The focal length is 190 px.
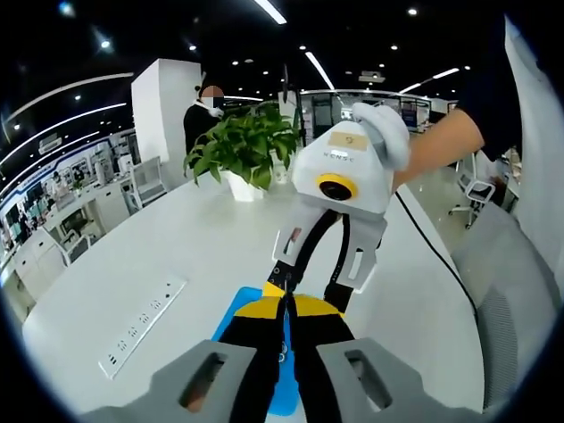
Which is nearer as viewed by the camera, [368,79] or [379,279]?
[379,279]

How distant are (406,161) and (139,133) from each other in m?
3.79

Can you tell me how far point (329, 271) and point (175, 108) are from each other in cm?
329.4

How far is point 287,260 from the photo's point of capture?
16.0 cm

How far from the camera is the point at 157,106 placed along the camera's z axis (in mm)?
2125

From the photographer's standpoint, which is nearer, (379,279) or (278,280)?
(278,280)

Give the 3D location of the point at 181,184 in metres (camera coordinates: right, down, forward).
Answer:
(-1.651, -0.447, 2.769)

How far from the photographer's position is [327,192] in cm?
12.4

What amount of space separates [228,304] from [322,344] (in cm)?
28.4

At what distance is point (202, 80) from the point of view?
274.5 centimetres

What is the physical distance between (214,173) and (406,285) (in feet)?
1.99

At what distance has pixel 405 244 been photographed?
1.209ft

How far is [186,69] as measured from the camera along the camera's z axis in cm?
232.1

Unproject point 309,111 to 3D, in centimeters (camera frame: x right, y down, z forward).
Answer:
(84.6, -312.7, 530.1)

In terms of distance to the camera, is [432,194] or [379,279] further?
[432,194]

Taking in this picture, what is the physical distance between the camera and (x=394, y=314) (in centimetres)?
22.9

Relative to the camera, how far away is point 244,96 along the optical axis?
4.61 m
